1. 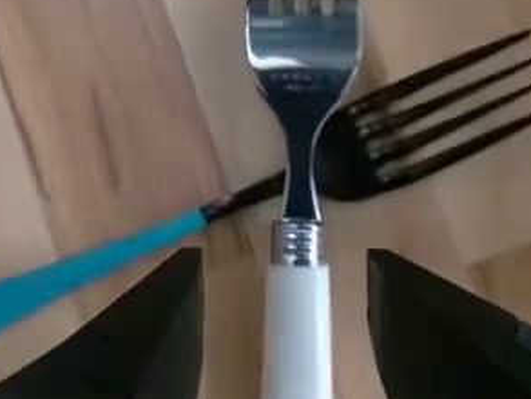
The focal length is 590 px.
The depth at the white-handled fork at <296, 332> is thirteen centimetres.
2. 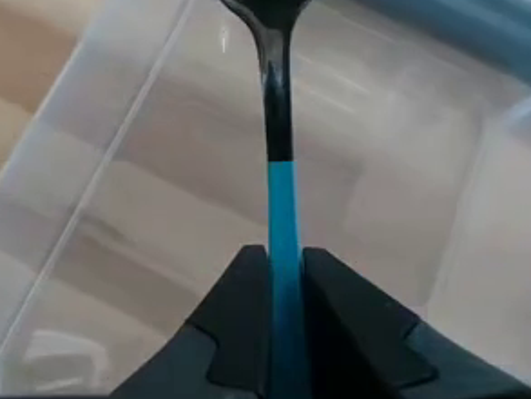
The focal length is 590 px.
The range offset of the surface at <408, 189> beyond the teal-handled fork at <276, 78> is eleven centimetres.
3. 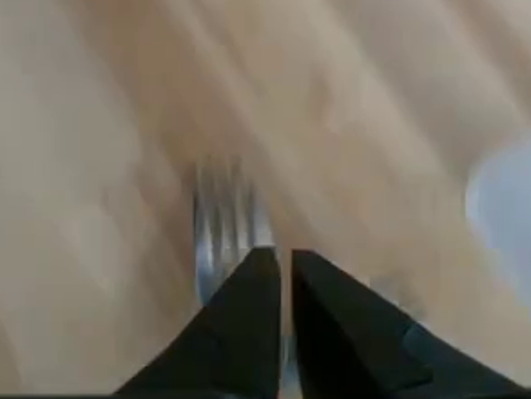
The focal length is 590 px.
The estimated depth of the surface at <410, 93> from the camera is twenty-three centimetres.
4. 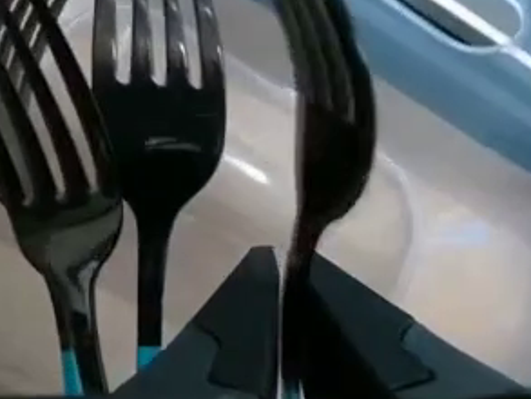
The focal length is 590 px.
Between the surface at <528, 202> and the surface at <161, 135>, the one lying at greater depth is the surface at <528, 202>.
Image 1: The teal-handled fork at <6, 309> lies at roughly thirteen centimetres from the camera.
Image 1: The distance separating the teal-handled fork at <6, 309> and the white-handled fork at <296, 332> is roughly seven centimetres.
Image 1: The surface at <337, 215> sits fourteen centimetres from the camera.
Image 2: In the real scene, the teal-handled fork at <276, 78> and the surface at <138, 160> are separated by eleven centimetres, point to point.
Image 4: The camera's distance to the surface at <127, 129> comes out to eleven centimetres.
